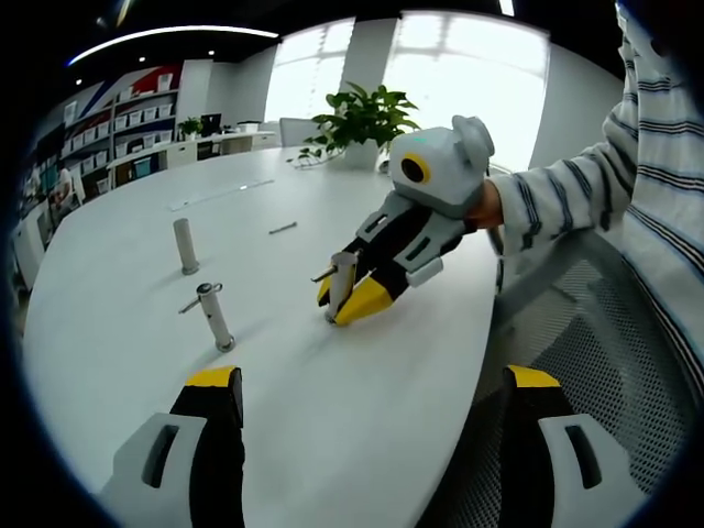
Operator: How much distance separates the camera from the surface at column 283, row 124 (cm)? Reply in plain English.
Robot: The camera sees the surface at column 283, row 124 at a depth of 114.2 cm.
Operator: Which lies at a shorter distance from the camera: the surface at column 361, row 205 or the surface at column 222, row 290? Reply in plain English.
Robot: Comparing the surface at column 361, row 205 with the surface at column 222, row 290, the nearer to the camera is the surface at column 222, row 290.
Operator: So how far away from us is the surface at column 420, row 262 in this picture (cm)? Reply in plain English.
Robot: Looking through the camera, the surface at column 420, row 262 is about 17.7 cm away.
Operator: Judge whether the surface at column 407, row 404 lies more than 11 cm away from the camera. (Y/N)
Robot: Y
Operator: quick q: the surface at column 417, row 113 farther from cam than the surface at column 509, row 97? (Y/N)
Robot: Y
